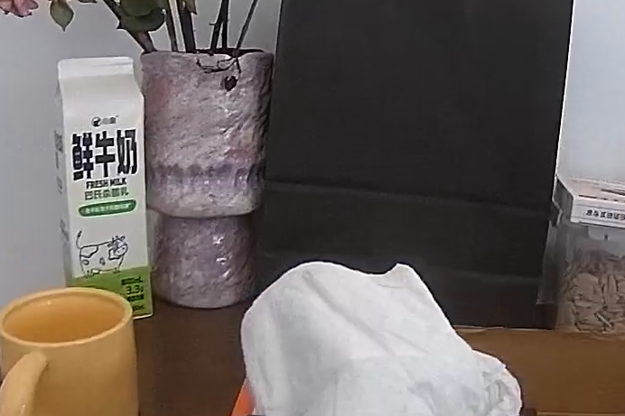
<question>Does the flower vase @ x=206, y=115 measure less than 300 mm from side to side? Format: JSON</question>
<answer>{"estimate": true}</answer>
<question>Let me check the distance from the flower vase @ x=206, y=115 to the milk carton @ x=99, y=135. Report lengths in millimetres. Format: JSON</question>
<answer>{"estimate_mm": 96}</answer>
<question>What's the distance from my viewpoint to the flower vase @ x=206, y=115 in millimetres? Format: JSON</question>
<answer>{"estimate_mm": 565}</answer>
